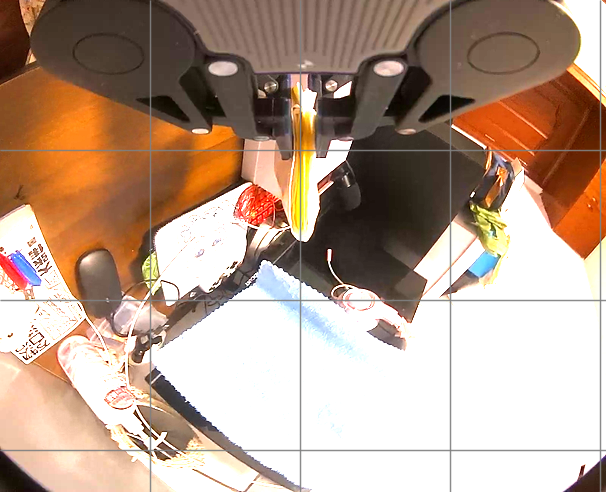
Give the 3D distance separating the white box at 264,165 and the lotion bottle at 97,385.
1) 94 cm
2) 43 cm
2) 43 cm
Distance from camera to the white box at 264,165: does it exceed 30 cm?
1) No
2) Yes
2) Yes
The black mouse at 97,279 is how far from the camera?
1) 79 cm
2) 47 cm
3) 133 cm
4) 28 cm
4) 28 cm
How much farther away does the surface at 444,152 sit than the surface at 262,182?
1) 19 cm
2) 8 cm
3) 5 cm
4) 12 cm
2) 8 cm
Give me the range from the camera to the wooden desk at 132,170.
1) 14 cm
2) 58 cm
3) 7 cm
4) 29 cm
4) 29 cm
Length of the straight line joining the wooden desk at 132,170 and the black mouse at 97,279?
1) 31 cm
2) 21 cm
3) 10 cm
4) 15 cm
4) 15 cm
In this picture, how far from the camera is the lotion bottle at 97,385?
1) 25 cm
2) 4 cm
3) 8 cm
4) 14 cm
1) 25 cm
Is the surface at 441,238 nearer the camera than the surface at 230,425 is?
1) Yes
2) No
2) No
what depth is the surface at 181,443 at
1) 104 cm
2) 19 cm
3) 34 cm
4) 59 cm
3) 34 cm
